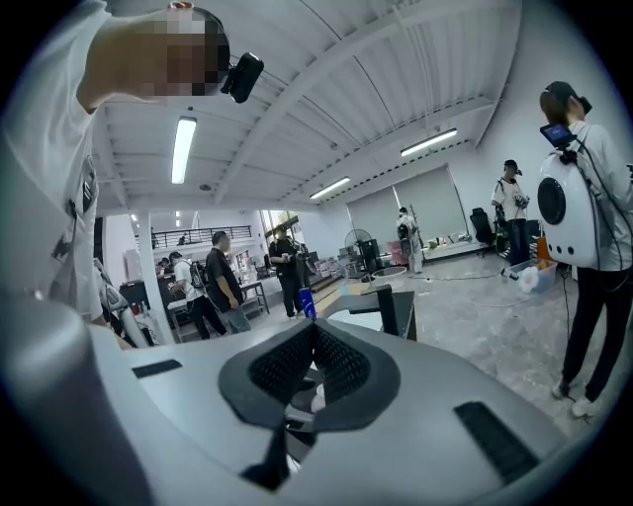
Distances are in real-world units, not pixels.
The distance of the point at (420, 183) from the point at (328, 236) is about 357 centimetres.
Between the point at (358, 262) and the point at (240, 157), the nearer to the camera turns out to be the point at (240, 157).
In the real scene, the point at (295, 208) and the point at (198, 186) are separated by 294 centimetres, point to point.
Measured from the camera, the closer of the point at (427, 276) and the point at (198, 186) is the point at (198, 186).
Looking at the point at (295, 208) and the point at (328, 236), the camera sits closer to the point at (295, 208).
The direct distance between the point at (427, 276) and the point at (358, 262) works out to 213 centimetres.
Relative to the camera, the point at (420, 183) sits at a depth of 368 centimetres.
